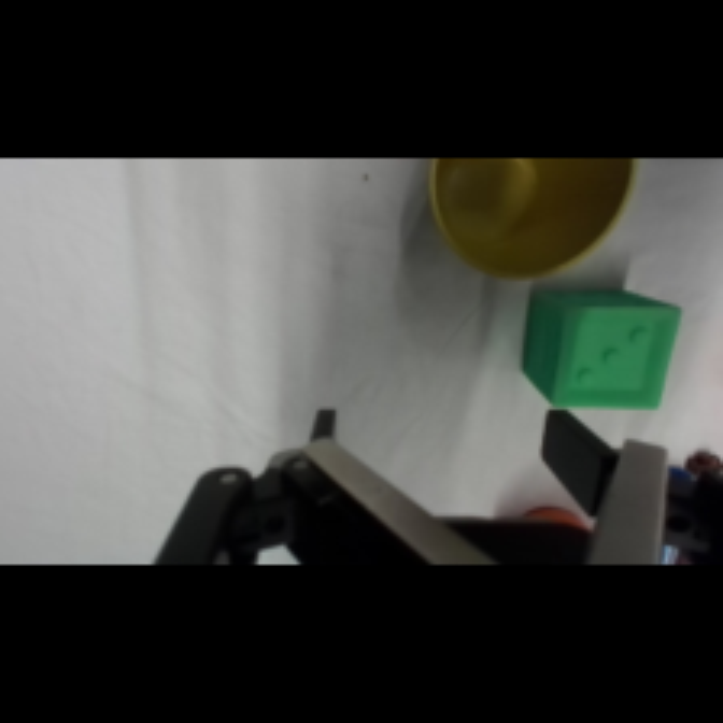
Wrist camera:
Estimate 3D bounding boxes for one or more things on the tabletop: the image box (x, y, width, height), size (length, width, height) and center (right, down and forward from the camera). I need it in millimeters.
- green cube: [523, 290, 158, 120]; [60, 58, 52]; [131, -11, 225] mm

